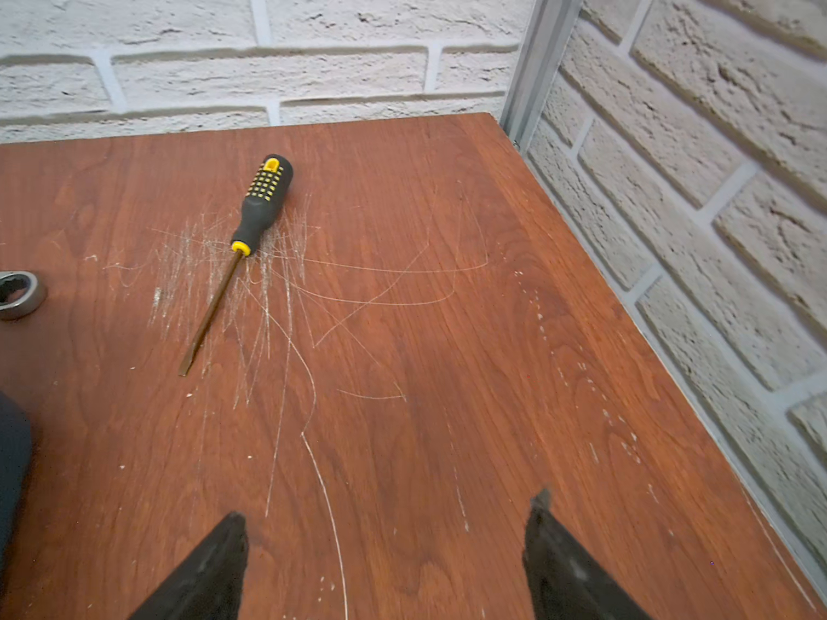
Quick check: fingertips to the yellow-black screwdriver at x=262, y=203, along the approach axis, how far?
Roughly 9.1 in
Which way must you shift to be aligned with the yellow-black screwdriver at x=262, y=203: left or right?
Left
